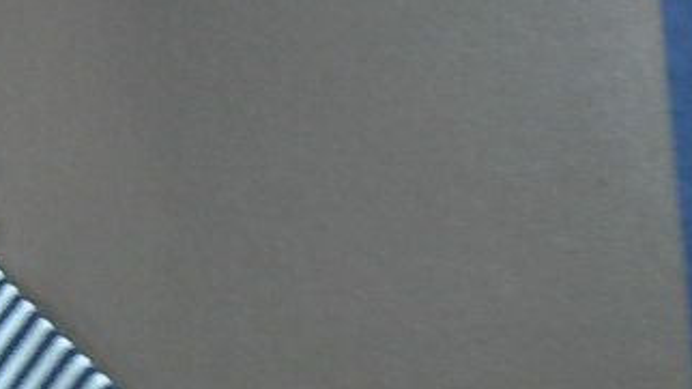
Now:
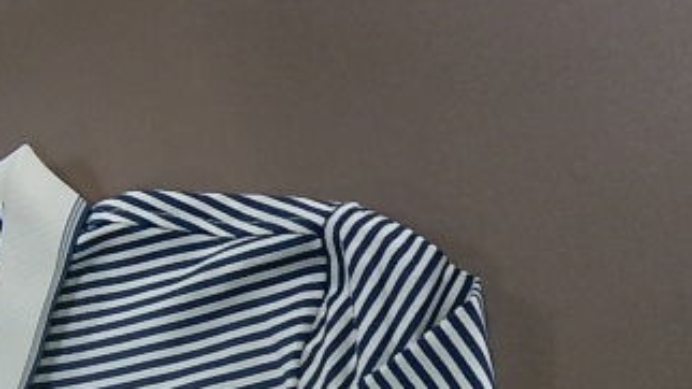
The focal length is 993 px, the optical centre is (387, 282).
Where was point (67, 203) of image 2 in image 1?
out of view
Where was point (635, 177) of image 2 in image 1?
[210, 160]
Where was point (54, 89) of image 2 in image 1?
out of view
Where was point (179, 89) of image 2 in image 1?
out of view
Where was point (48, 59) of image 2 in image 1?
out of view
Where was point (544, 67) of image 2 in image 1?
out of view
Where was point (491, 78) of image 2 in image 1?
out of view
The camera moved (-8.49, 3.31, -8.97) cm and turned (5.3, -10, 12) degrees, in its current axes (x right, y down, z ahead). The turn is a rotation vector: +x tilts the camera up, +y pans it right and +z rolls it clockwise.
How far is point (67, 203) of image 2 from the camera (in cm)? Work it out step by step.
In image 1: out of view, so can't triangulate
Depth by eye: about 39.7 cm
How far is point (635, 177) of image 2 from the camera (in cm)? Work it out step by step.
In image 1: (210, 160)
Lens distortion: small
Corrected for the turn = (210, 160) rotated by (-5.3, 10, -12) degrees = (373, 274)
Parallax in x = 373 - 635 = -262 px
Pixels from centre = 373 - 387 = -14 px
Depth = (focal length * move right - pixels from centre * move ahead) / parallax = (993 * (-8.49) - (-14) * (-8.97)) / (-262) = (-8430.57 - 125.58) / (-262) = -8556.15 / (-262) = 32.7 cm
